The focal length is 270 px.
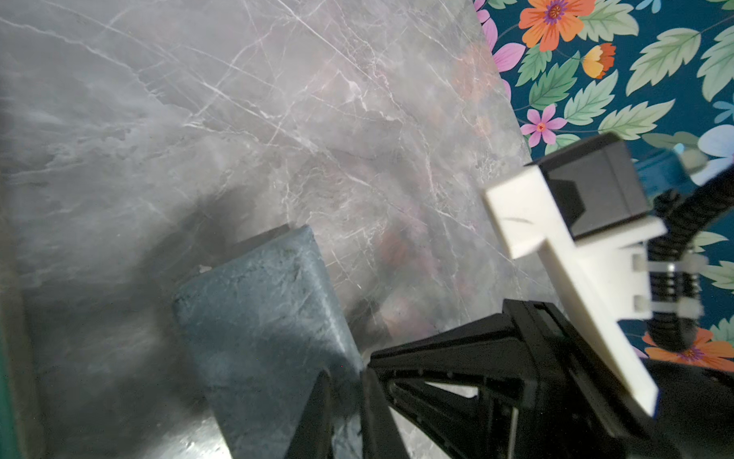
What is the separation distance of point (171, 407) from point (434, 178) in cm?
24.4

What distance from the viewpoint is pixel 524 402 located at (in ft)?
0.320

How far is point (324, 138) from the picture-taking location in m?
0.197

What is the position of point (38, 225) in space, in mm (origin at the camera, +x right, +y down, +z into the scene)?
(-137, -2, 104)

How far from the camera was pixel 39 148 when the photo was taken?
0.108 m

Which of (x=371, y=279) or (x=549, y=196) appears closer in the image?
(x=549, y=196)

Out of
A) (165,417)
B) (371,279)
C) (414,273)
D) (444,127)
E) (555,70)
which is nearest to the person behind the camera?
(165,417)

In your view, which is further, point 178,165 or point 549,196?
point 178,165

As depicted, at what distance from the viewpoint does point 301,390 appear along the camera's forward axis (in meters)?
0.092

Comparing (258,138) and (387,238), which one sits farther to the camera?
(387,238)

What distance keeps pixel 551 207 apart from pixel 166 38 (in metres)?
0.206

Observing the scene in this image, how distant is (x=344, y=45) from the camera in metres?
0.227

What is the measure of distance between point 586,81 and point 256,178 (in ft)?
1.617

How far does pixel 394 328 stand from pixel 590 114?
0.446m

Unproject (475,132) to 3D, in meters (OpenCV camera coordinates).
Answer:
(0.128, -0.108, 0.329)

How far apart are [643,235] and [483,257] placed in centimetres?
19.8

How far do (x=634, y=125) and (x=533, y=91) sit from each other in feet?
0.455

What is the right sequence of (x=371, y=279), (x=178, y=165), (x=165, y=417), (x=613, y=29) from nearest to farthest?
(x=165, y=417) < (x=178, y=165) < (x=371, y=279) < (x=613, y=29)

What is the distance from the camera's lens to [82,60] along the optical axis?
0.122m

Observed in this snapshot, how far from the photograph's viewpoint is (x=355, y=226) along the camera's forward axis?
0.198m

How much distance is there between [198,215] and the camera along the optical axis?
0.140 metres

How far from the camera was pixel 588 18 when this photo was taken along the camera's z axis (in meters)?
0.390

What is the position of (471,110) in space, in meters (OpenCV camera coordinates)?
(0.124, -0.135, 0.334)
